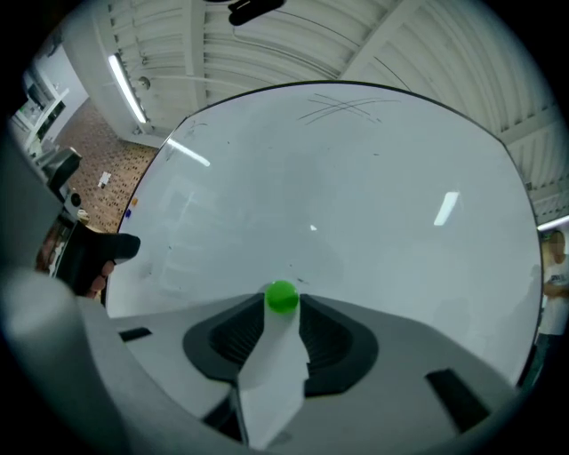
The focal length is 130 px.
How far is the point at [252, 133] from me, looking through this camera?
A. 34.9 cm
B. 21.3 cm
B. 21.3 cm
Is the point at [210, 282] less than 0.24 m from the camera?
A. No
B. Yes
B. Yes
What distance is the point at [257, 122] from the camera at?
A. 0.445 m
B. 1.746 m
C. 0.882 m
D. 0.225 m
D. 0.225 m
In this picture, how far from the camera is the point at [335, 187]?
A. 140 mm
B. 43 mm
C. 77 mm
A. 140 mm
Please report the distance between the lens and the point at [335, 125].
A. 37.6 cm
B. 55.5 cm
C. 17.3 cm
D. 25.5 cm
C. 17.3 cm
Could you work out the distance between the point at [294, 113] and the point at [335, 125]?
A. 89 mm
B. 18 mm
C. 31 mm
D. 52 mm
A. 89 mm
